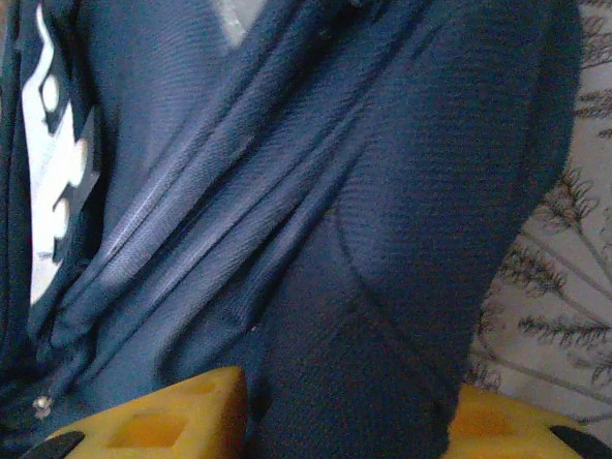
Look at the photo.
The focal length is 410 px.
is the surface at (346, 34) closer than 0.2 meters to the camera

Yep.

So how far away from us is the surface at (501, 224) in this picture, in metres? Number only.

0.070

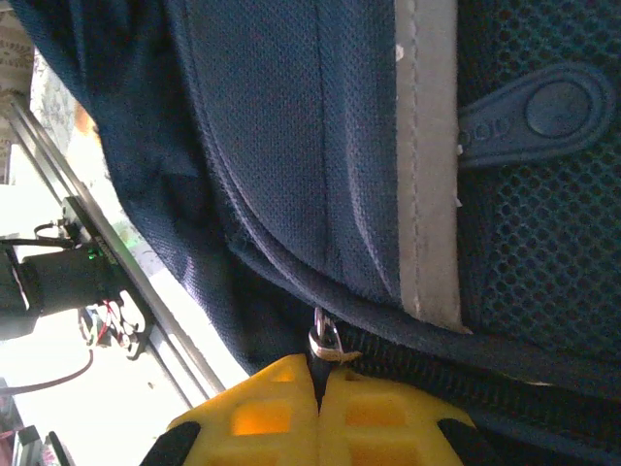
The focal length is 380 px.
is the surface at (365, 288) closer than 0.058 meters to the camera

Nope.

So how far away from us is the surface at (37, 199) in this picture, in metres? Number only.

0.505

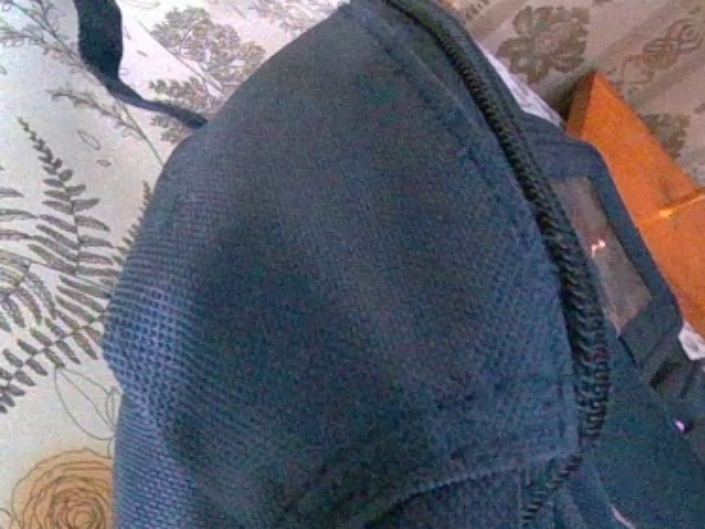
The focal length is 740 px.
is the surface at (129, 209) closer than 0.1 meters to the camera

Nope.

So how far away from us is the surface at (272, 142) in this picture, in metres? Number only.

0.091

